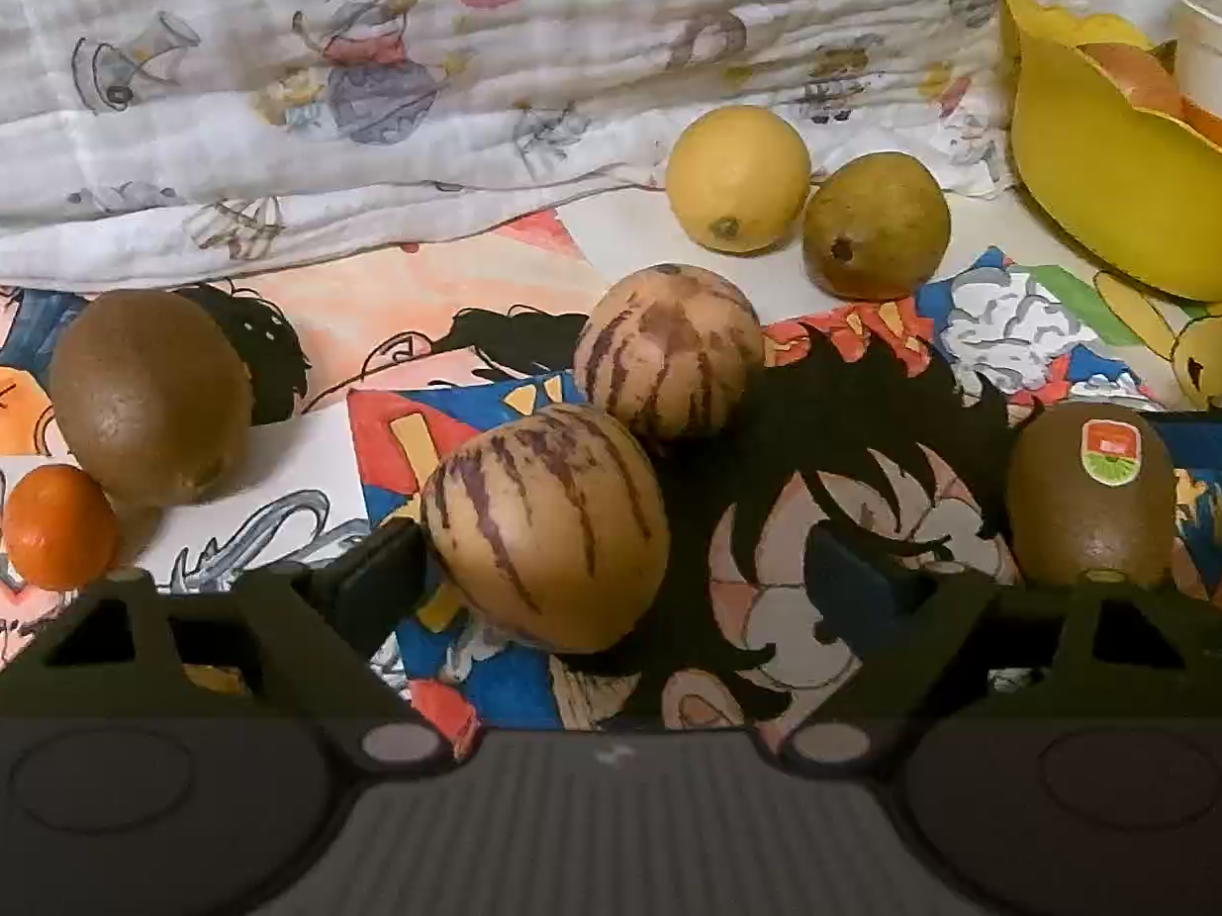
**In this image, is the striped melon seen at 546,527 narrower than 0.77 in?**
no

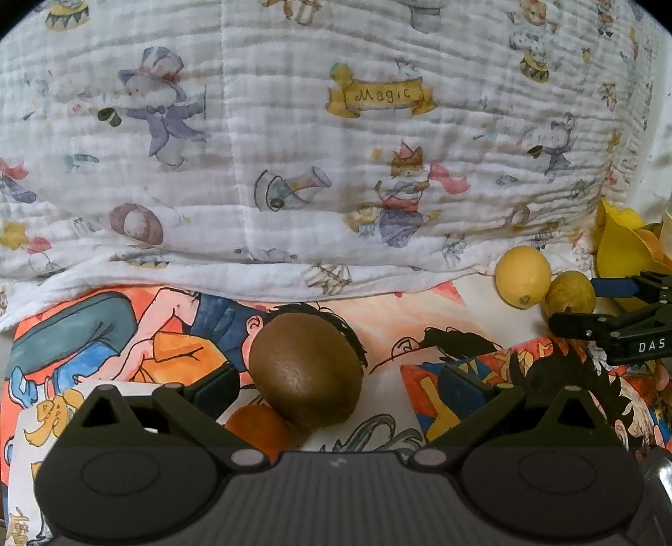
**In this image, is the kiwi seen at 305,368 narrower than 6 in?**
yes

